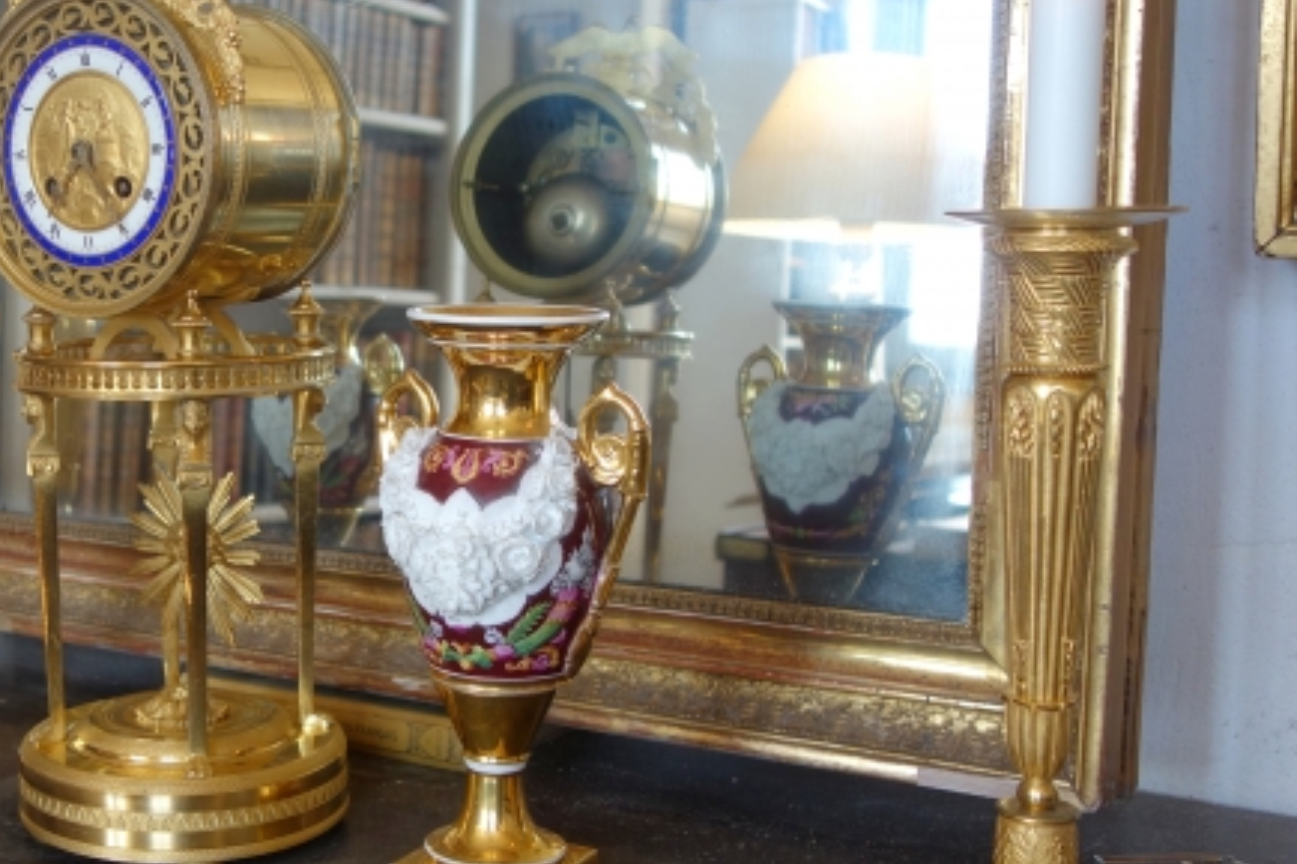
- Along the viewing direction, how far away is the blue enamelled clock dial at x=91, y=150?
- 991 millimeters.
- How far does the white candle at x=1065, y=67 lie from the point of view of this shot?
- 820 millimeters.
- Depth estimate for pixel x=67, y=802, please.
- 1012 millimeters.
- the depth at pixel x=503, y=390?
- 932 millimeters.
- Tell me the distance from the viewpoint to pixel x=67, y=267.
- 1003 millimeters.
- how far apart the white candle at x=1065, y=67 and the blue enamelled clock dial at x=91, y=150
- 371 millimeters.
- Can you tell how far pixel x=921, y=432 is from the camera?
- 1045 millimeters.
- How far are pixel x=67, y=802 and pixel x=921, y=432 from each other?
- 373 millimeters.
